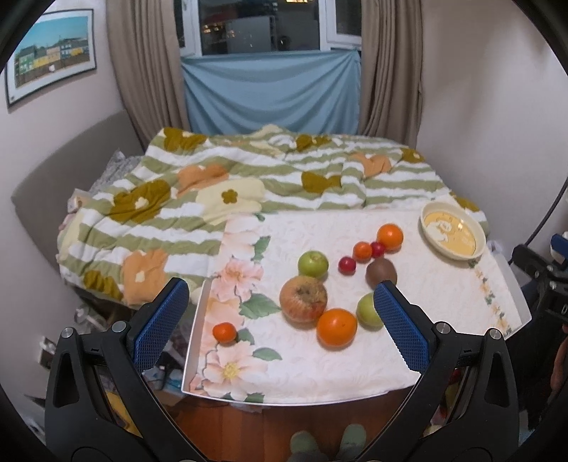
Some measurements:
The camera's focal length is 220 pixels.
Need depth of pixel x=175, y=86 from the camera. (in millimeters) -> It's 1145 mm away.
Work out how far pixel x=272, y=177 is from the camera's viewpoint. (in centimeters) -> Roughly 94 cm from the viewpoint.
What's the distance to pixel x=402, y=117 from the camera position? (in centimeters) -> The camera is 134 cm from pixel x=402, y=117.
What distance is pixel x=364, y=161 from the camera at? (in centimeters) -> Roughly 101 cm from the viewpoint.
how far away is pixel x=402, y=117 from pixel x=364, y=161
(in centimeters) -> Around 76 cm, point to point.
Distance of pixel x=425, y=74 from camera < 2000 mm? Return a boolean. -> True
